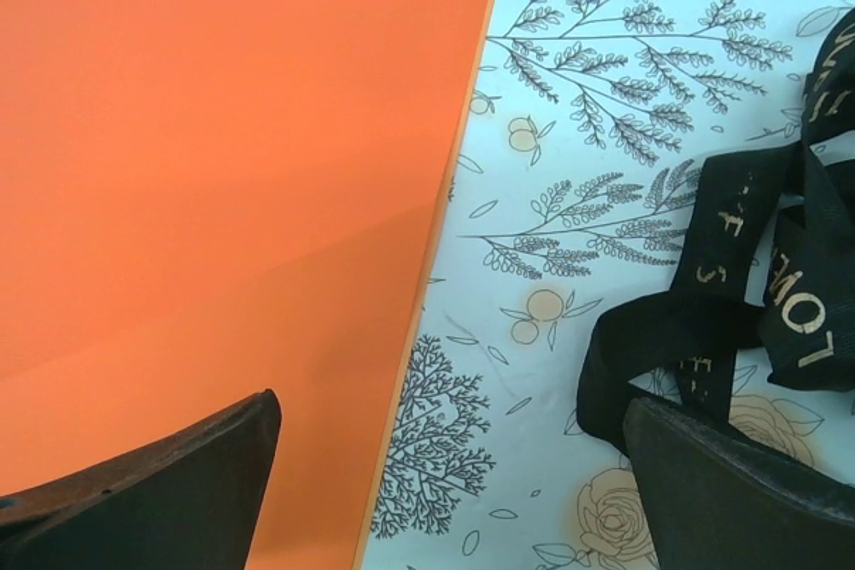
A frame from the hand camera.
Which way along the image's horizontal axis does the black ribbon at (830, 326) need to go to meet the orange paper at (221, 170)? Pick left or right.
A) left B) right

A) left

fingertips short of the orange paper at (221, 170) after moving the gripper 1.5 inches forward?
A) No B) Yes

B) Yes

